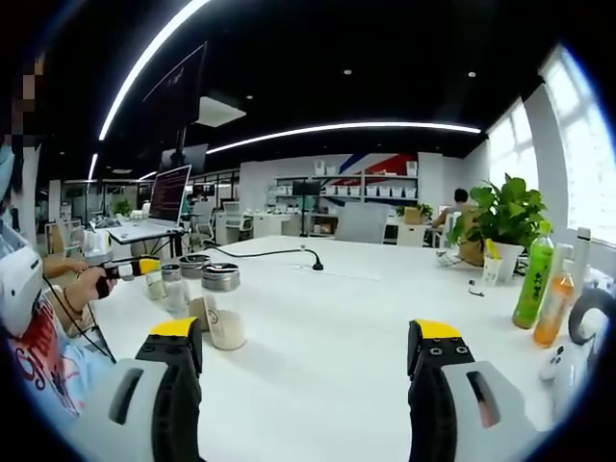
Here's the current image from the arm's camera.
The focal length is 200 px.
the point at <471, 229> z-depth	54.7 centimetres
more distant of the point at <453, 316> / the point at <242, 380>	the point at <453, 316>
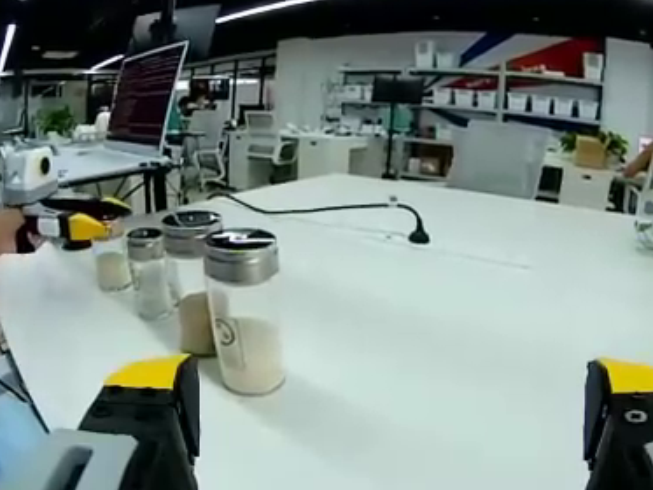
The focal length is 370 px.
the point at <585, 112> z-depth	364.0 centimetres
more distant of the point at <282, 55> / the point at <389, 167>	the point at <282, 55>
